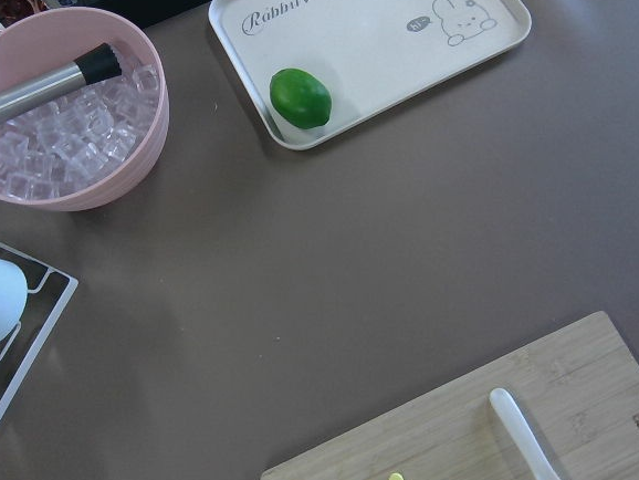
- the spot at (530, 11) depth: 56.4 cm
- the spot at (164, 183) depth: 52.5 cm
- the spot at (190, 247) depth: 50.3 cm
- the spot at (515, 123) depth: 52.6 cm
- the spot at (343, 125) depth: 53.1 cm
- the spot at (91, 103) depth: 48.4 cm
